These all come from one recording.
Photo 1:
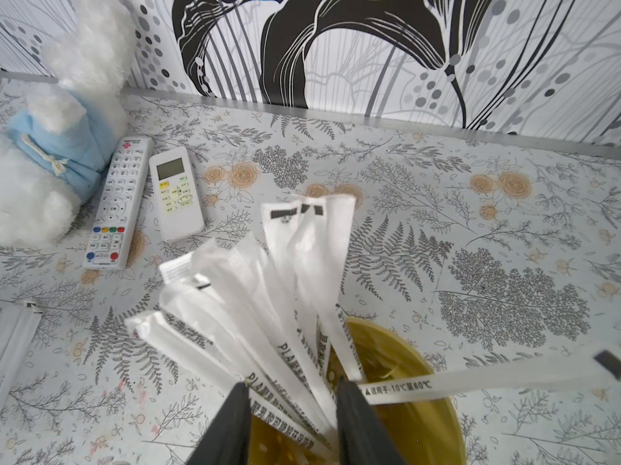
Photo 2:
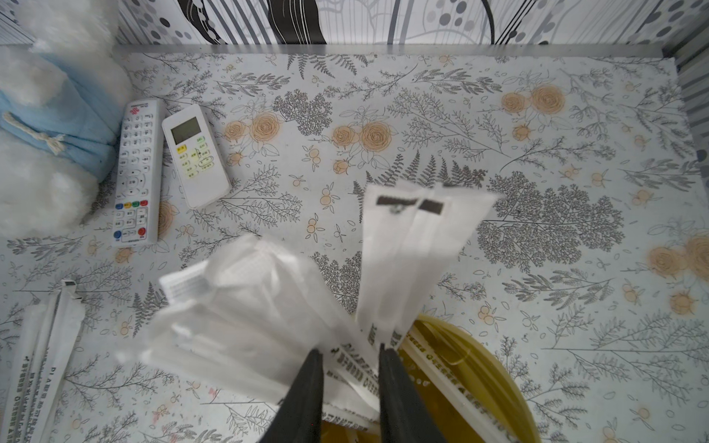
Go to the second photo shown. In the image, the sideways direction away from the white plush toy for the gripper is right.
